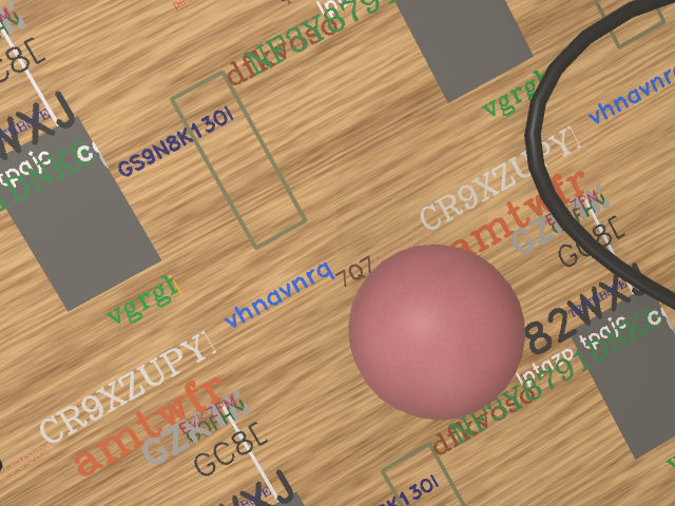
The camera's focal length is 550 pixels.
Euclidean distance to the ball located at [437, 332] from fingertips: 0.08m
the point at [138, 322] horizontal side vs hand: left
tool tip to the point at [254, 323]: 0.13m
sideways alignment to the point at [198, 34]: left by 0.05m
